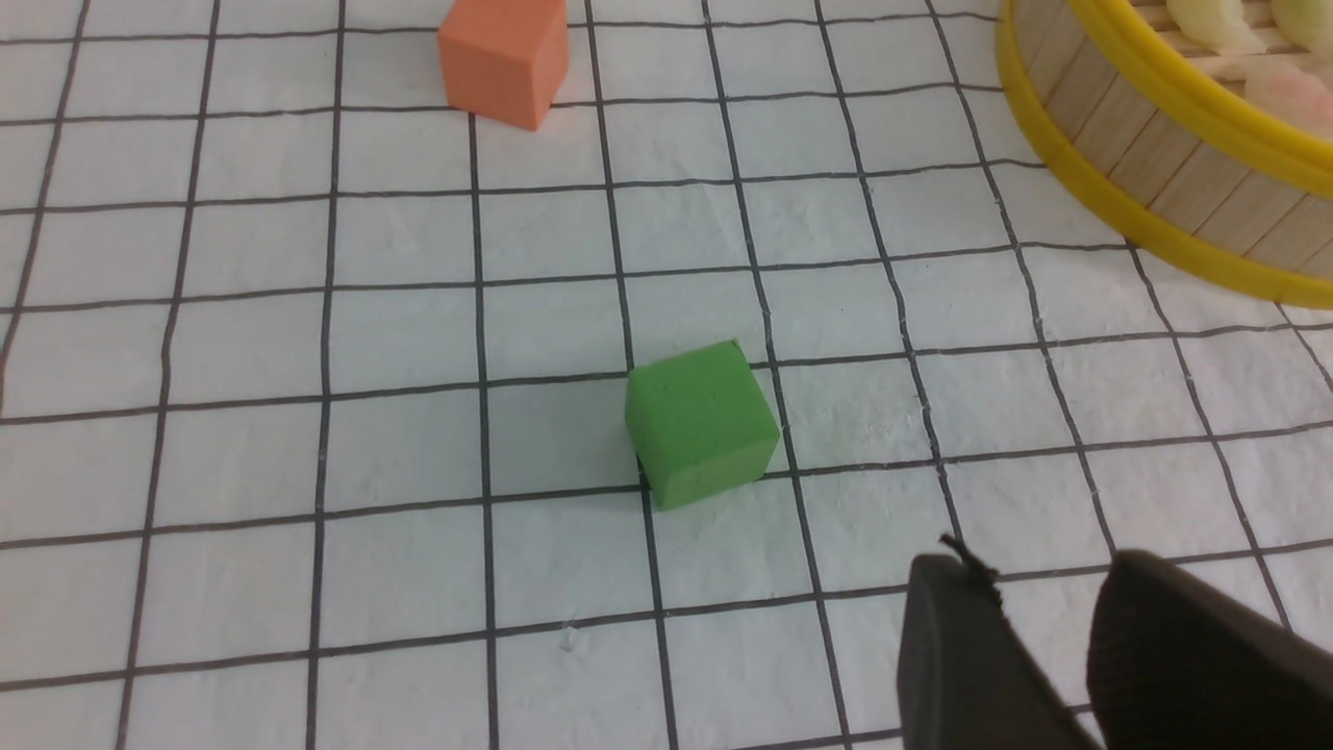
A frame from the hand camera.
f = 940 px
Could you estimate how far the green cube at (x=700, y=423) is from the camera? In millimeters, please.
About 270 mm from the camera.
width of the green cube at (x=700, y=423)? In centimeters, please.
Something like 4.4 cm.
